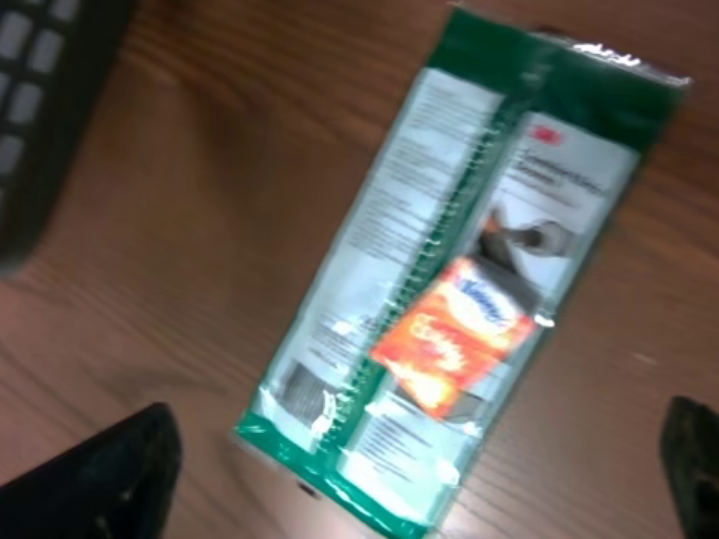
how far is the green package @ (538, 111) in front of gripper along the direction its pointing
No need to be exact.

roughly 21 centimetres

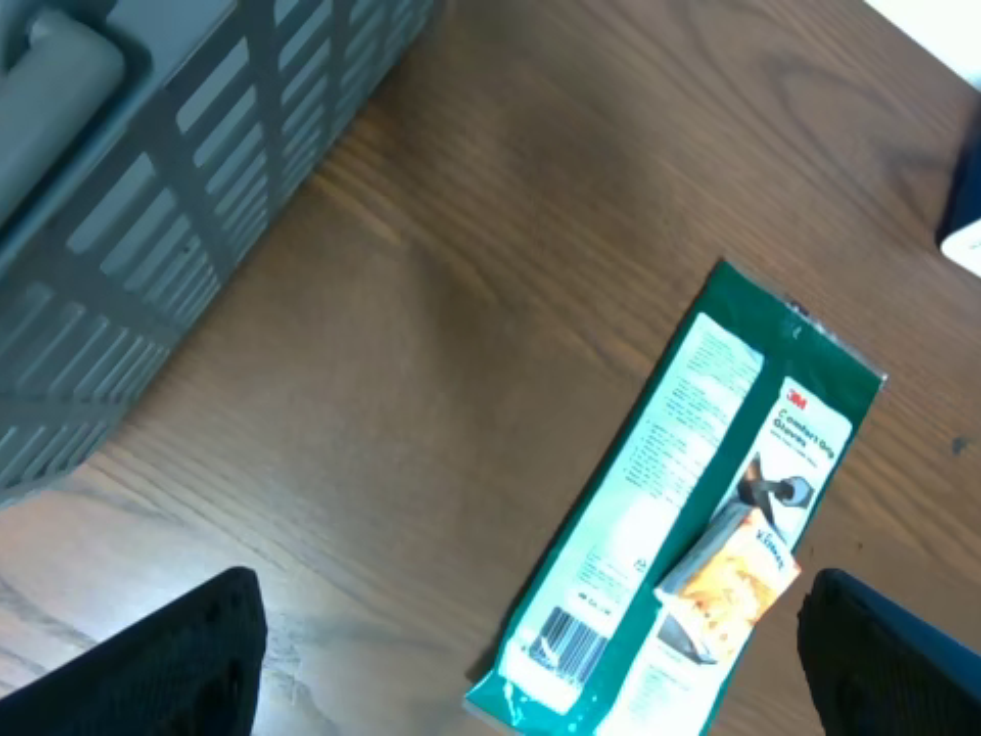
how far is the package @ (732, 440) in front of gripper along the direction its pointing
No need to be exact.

roughly 27 centimetres

